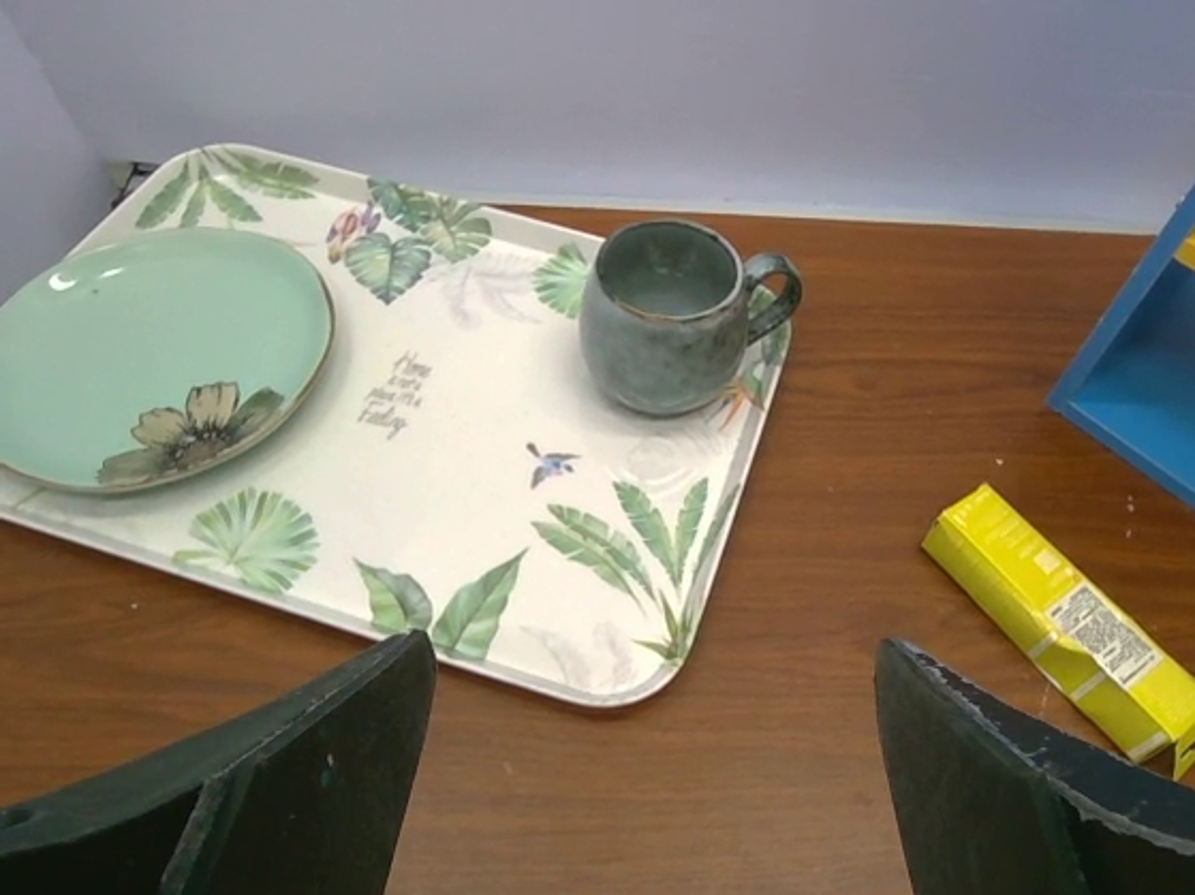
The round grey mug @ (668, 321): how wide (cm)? 9.4 cm
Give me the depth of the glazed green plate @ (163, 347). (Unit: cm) 48.8 cm
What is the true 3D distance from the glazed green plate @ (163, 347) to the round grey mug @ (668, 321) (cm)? 30.7 cm
